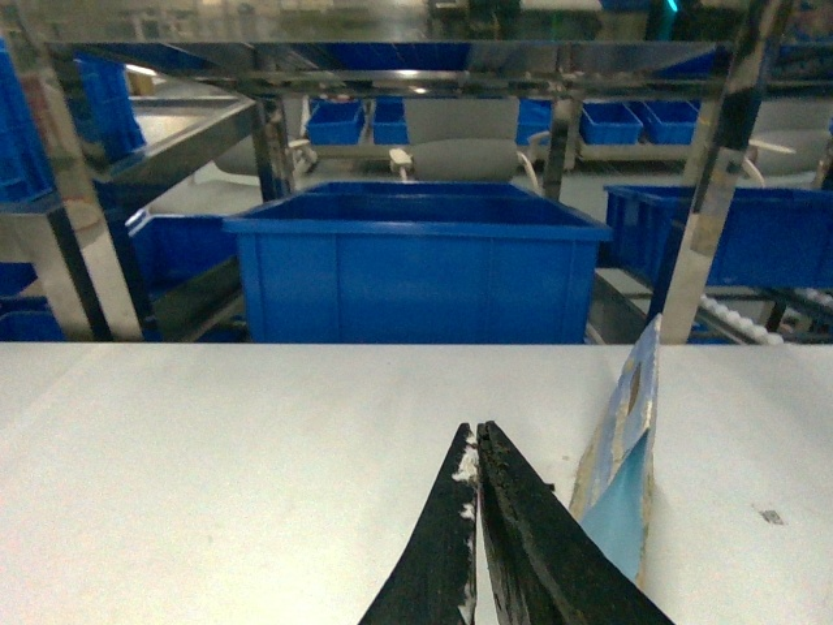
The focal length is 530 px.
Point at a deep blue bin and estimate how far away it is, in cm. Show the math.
Pixel: (366, 266)
Opposite edges: (241, 263), (595, 263)
Apparent size = 595 - 241 = 354 px
Actual size ≈ 44.0 cm
Distance from the camera = focal length · actual size / apparent size = 530 · 44.0 / 354 = 65.9 cm
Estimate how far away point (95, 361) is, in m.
0.590
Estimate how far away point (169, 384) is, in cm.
55.9
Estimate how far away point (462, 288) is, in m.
0.666
